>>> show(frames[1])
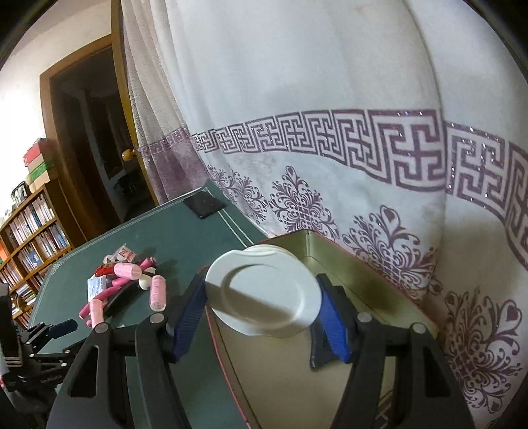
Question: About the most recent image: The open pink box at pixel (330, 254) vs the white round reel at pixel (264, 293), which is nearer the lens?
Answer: white round reel

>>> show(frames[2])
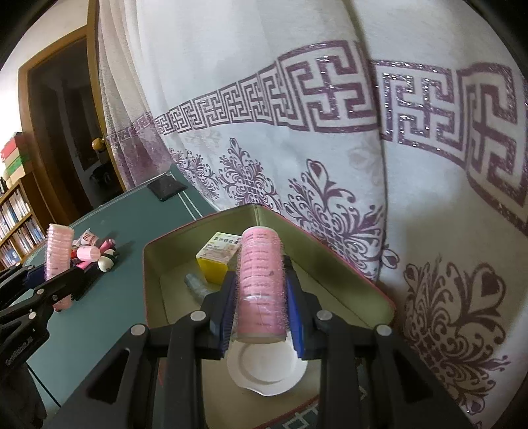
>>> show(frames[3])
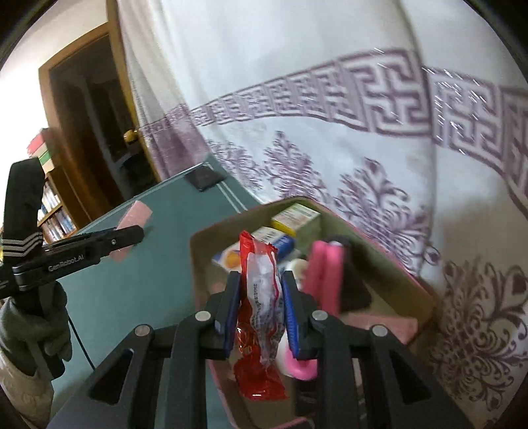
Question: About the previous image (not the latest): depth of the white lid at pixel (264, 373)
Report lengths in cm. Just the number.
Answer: 13.1

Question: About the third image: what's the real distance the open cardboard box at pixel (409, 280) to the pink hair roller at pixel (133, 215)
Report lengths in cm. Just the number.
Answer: 27.5

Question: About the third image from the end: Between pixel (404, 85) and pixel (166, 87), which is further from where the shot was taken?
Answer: pixel (166, 87)

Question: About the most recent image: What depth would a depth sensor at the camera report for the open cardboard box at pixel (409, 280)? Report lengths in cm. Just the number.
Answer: 14.0

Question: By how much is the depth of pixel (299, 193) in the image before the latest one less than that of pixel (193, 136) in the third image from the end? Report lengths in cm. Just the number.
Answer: 31.2

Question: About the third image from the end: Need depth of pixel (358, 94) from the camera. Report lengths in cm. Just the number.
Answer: 9.9

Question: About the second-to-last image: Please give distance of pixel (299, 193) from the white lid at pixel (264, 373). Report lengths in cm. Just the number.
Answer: 15.7

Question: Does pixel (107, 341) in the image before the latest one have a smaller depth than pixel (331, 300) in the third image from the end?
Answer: No.

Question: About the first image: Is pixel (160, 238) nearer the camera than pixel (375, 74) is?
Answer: No.

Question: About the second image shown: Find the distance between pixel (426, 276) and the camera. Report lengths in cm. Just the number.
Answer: 9.7

